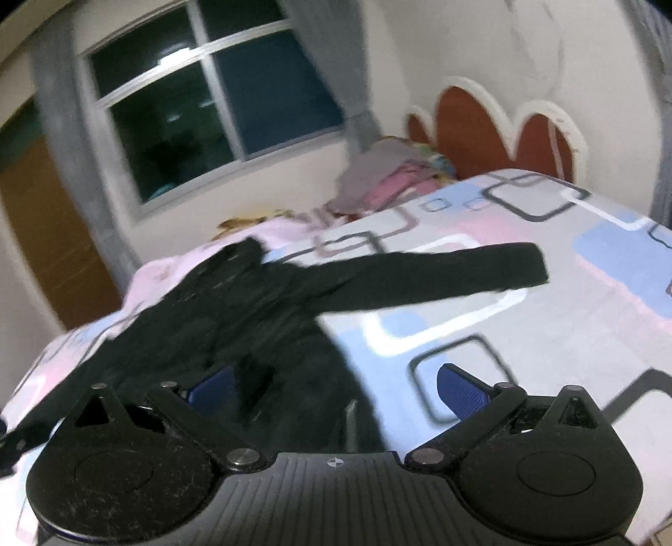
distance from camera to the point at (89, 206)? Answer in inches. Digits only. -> 57.4
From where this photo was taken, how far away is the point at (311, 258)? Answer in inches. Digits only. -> 27.2
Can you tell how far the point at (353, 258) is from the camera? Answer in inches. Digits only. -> 23.1
